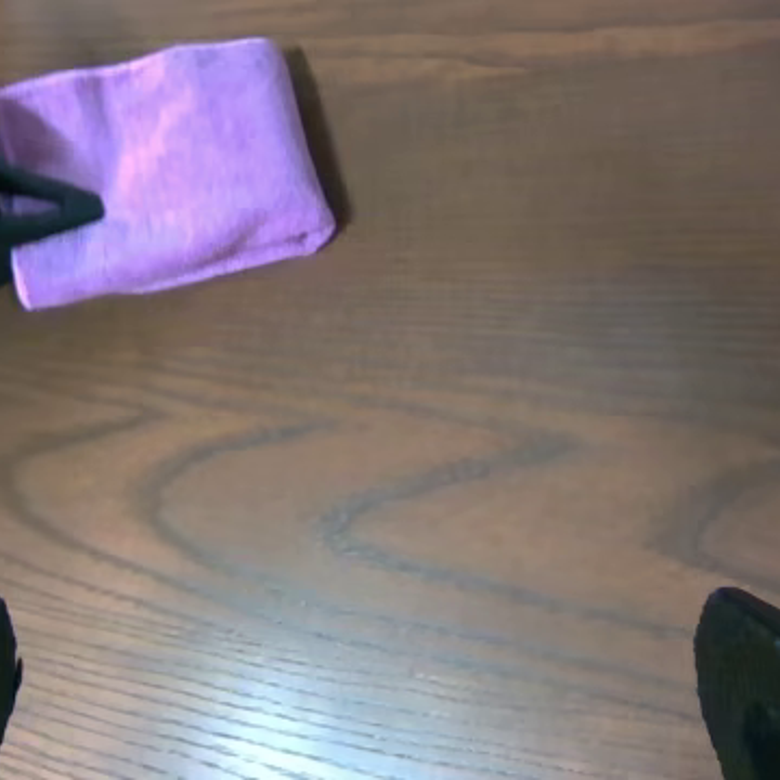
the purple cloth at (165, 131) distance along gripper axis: 28.9 cm
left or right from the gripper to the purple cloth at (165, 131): left
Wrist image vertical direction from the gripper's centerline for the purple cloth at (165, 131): up
